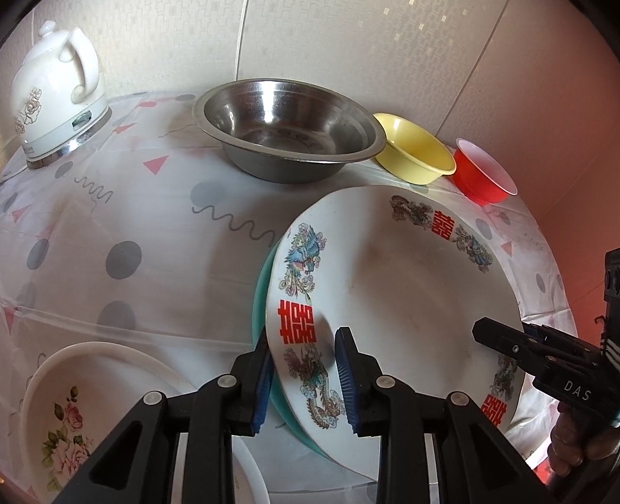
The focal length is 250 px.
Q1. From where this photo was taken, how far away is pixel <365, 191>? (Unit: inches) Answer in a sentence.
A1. From the lens, pixel <365, 191> is about 7 inches away.

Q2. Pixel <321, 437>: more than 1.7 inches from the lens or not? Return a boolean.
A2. true

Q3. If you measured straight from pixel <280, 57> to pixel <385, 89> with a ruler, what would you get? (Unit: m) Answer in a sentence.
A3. Between pixel <280, 57> and pixel <385, 89>, the distance is 0.18 metres.

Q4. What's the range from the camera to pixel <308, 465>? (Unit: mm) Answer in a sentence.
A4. Pixel <308, 465> has a depth from the camera of 98 millimetres.

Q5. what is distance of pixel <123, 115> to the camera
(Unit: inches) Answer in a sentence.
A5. Pixel <123, 115> sits 9 inches from the camera.

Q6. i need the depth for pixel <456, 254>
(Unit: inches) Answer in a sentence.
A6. The depth of pixel <456, 254> is 7 inches.

